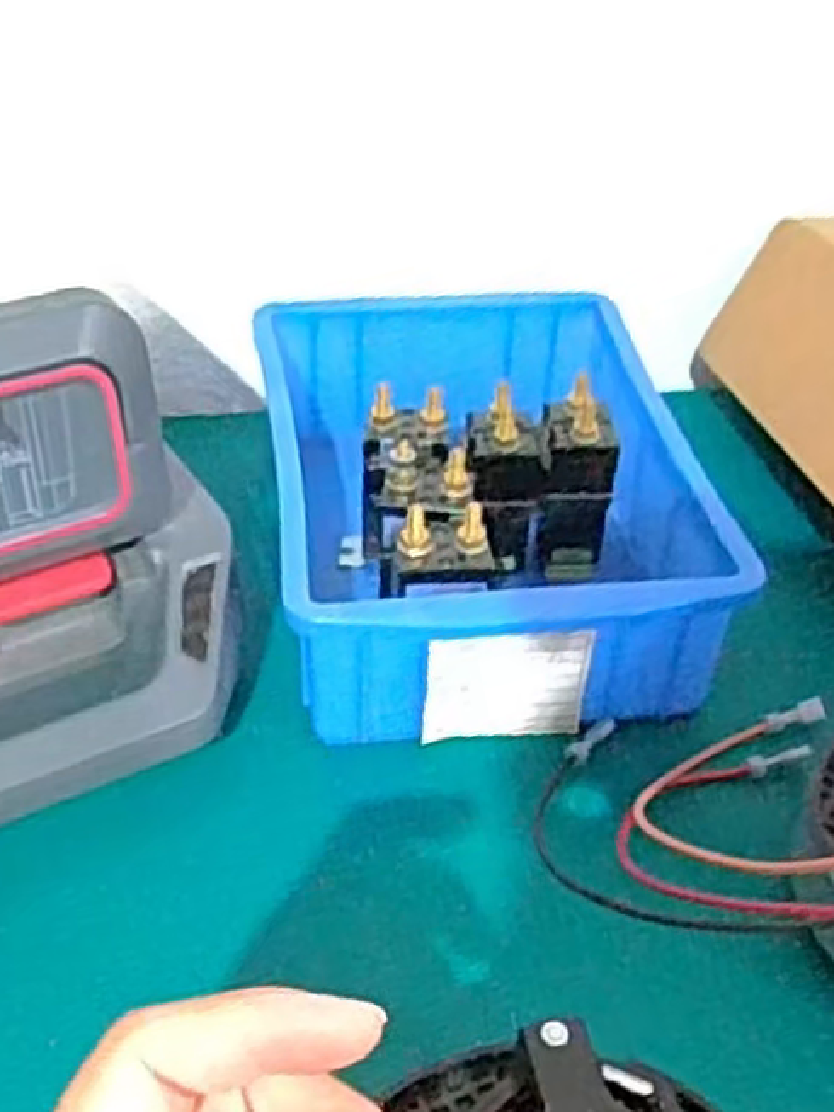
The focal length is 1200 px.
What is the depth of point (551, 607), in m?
0.490
